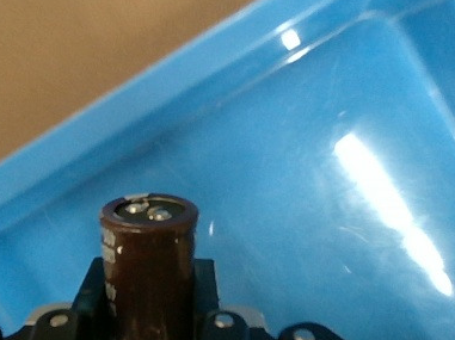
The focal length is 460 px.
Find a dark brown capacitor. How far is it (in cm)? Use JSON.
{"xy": [147, 229], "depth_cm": 12.4}
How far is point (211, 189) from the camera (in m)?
0.196
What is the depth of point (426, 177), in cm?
18.5
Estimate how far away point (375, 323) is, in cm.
19.6
